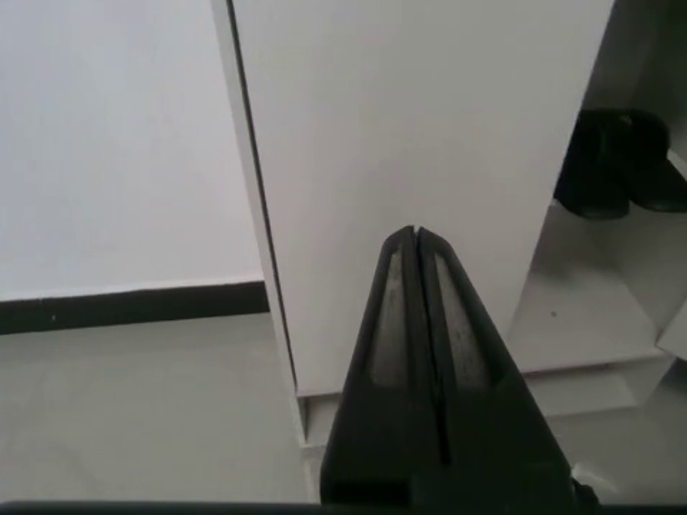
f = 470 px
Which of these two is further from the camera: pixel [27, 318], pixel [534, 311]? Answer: pixel [27, 318]
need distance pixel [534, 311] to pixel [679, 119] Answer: 309 millimeters
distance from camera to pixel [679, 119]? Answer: 554 millimeters
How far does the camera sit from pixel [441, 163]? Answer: 375 millimeters
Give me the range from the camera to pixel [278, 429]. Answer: 692 millimeters
